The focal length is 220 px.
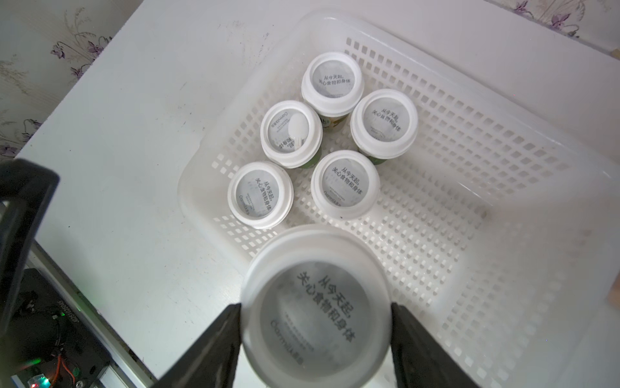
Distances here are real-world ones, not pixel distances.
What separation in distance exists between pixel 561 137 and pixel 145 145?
0.530 metres

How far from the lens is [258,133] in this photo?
0.259m

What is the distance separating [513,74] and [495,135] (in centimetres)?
16.9

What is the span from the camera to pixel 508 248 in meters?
0.239

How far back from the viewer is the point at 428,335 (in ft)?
0.242

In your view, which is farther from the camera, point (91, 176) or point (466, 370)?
point (91, 176)

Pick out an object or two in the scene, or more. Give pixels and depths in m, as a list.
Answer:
- white perforated basket (470, 235): 0.278 m

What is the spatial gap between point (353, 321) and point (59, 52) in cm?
62.6

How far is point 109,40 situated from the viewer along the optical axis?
43.2 centimetres

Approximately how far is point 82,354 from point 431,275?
48.0cm

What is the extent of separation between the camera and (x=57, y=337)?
0.982 ft

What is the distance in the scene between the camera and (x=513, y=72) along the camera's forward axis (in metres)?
0.313

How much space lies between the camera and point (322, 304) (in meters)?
0.087

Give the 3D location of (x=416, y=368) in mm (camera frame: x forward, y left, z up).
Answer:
(70, -34, -53)

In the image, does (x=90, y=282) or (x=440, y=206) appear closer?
(x=440, y=206)

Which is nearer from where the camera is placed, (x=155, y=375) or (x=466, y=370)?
(x=466, y=370)

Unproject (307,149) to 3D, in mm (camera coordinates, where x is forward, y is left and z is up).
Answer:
(234, 4, 43)

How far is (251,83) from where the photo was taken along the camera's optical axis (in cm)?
24.0
